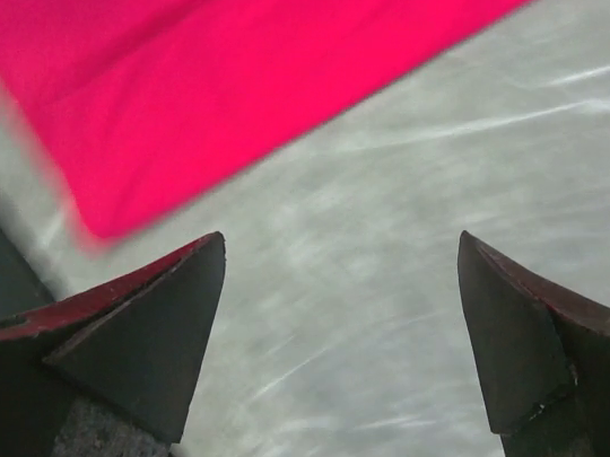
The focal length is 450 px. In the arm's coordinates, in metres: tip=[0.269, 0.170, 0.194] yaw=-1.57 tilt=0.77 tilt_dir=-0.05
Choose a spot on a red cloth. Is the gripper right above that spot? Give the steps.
Red cloth: pixel (163, 52)
Where the gripper would land: (337, 188)
Error right in the picture ≈ -0.121 m
Error up in the picture ≈ 0.097 m
Picture right, in the arm's axes = (cos(yaw), sin(yaw)) = (cos(-1.57), sin(-1.57)) = (0.001, -1.000)
Picture up, in the arm's axes = (-sin(yaw), cos(yaw)) = (1.000, 0.001)
Move = error right · picture right + error up · picture up = -0.121 · (0.001, -1.000) + 0.097 · (1.000, 0.001) = (0.097, 0.121) m
Target = tip + move = (0.269, 0.170) + (0.097, 0.121) = (0.366, 0.291) m
Length of the move = √(0.097² + 0.121²) = 0.155 m
Lined up (within 0.02 m)? 0.155 ≥ 0.02, so no
